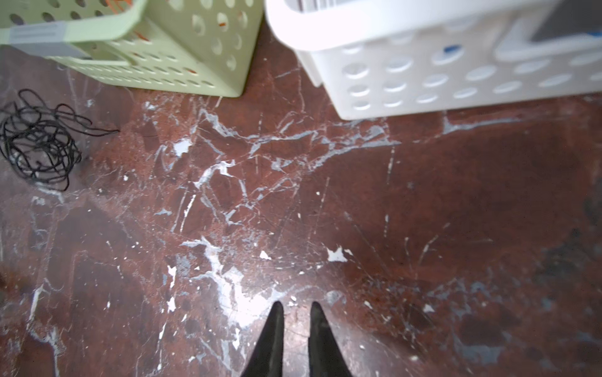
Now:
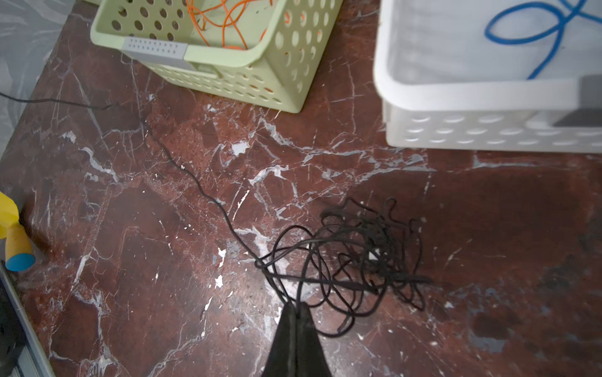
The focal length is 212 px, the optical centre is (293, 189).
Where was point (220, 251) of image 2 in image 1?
[170, 269]
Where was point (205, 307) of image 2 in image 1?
[159, 336]
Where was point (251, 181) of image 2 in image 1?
[196, 184]
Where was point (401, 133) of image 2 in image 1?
[346, 99]
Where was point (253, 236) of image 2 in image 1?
[203, 247]
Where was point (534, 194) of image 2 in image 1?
[522, 156]
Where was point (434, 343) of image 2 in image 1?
[414, 358]
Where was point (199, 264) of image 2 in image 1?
[149, 286]
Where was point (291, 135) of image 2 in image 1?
[234, 123]
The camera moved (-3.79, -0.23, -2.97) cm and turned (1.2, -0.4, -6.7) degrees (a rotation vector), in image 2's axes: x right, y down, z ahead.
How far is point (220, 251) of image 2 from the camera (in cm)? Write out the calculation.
Same point in image 1: (170, 269)
Lens distortion: small
Without the rotation = (170, 269) rotated by (-1.2, 0.4, 6.7) degrees = (162, 259)
Parallax in x = 162 - 220 = -58 px
Pixels from centre = 162 - 293 = -131 px
Depth = (focal length × move right - pixels from centre × move ahead) / parallax = (212 × (-3.79) - (-131) × (-2.97)) / (-58) = (-803.48 - 389.07) / (-58) = -1192.55 / (-58) = 20.6 cm
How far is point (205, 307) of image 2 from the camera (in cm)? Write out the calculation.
Same point in image 1: (159, 336)
Lens distortion: small, but non-square pixels can throw off triangulation
Estimated depth ≈ 20.3 cm
